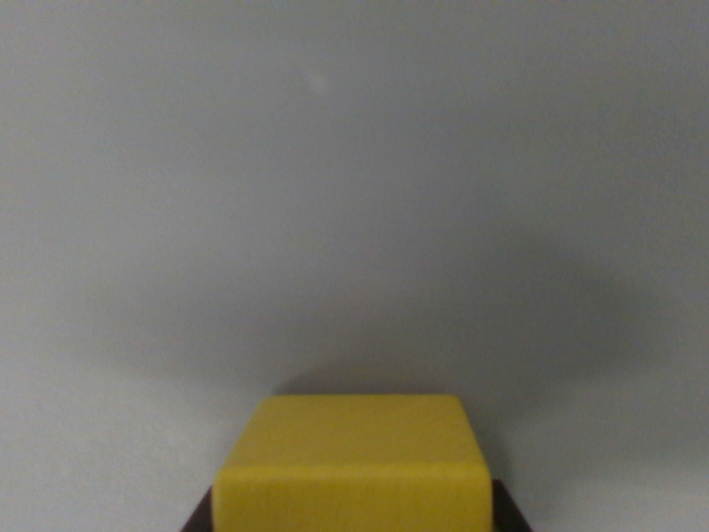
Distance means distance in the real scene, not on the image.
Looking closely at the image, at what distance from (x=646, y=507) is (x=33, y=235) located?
0.152 metres

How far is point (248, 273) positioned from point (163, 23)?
58 millimetres

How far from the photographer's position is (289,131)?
152 millimetres

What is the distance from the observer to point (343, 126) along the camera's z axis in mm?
151

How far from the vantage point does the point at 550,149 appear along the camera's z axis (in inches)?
5.89

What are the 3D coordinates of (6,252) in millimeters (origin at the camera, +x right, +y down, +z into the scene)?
(-81, -5, 157)

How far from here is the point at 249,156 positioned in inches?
6.02

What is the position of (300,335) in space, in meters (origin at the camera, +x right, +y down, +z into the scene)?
(-0.013, 0.014, 0.155)

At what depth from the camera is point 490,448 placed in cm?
15.5

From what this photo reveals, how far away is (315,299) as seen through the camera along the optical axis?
154 millimetres

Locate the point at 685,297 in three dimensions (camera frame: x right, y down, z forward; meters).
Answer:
(0.072, 0.005, 0.150)

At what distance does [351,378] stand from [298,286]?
0.96 inches

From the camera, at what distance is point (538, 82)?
0.488ft

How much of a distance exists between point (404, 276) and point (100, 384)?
0.075 m

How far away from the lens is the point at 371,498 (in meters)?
0.105

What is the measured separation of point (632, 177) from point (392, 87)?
5.6cm

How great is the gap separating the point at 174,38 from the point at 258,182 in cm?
3.7

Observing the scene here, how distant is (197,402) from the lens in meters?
0.157
